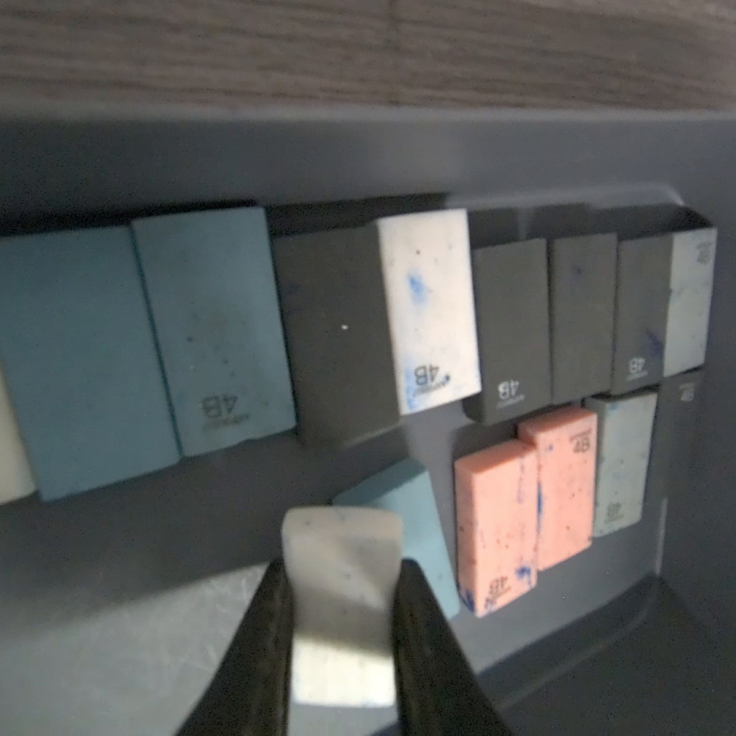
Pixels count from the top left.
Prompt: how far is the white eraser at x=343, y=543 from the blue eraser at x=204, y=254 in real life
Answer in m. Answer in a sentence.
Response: The real-world distance between the blue eraser at x=204, y=254 and the white eraser at x=343, y=543 is approximately 0.058 metres.

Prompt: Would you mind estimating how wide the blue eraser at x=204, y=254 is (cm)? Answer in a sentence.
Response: A gripper closing on the blue eraser at x=204, y=254 needs an opening of about 2.3 centimetres.

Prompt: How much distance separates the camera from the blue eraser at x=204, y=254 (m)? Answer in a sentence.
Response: Relative to the camera, the blue eraser at x=204, y=254 sits at a depth of 0.077 metres.

